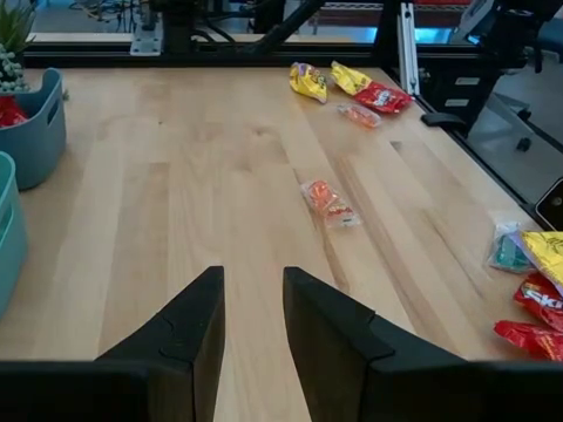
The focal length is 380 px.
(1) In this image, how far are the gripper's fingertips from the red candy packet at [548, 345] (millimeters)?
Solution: 251
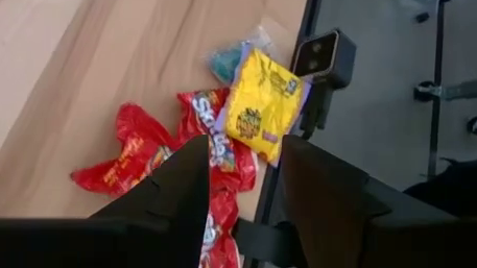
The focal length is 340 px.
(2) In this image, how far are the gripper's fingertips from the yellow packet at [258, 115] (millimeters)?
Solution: 151
